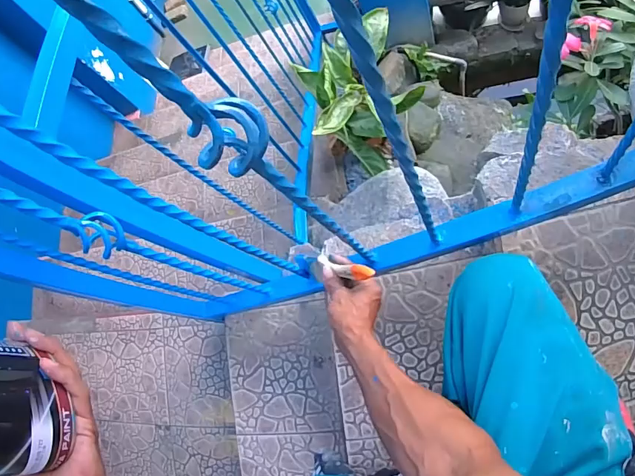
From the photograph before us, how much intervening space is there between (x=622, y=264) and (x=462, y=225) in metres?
0.266

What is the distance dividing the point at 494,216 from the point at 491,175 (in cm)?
12.5

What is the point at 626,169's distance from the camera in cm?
44.7

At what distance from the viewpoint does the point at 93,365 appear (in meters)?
1.436

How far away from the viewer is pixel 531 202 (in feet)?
1.762

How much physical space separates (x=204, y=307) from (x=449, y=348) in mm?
653

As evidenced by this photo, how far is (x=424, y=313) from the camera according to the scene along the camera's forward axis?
2.615 feet

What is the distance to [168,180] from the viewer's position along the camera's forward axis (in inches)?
75.49

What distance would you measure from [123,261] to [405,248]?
131.7 cm

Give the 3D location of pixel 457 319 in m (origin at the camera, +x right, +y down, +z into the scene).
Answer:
(0.166, 0.101, 0.524)

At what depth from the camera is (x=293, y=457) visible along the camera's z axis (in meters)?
0.969

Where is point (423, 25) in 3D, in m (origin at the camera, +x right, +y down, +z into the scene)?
(0.527, -1.068, 2.078)

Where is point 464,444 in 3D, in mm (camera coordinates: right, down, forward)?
(136, 204, 391)

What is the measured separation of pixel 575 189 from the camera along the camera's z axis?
1.634 ft

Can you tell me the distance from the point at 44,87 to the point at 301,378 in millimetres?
797

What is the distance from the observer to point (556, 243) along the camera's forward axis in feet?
2.013

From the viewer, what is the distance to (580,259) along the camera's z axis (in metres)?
0.593
